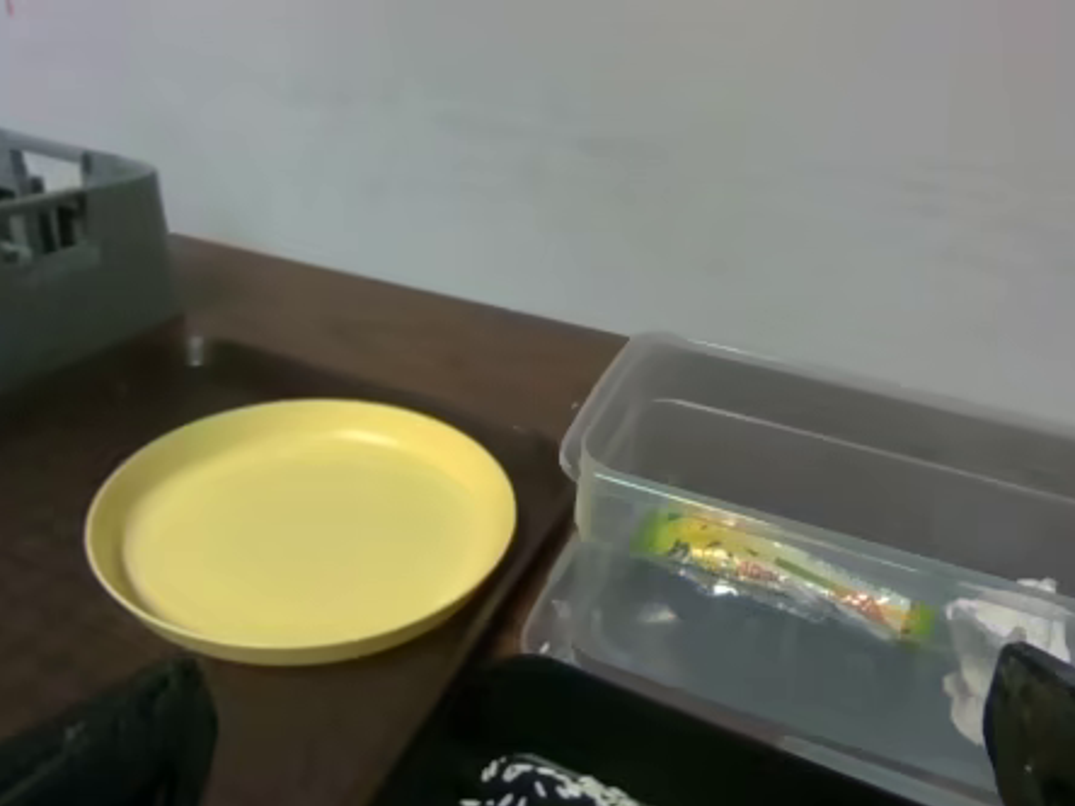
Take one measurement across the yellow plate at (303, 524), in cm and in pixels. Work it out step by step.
Actual size ≈ 18.1 cm
Edges: (88, 547), (513, 517)
Size in the image = √((513 − 88)² + (547 − 517)²) = 426 px
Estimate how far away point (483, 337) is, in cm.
59.8
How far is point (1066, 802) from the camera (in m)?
0.077
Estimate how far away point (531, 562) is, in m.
0.370
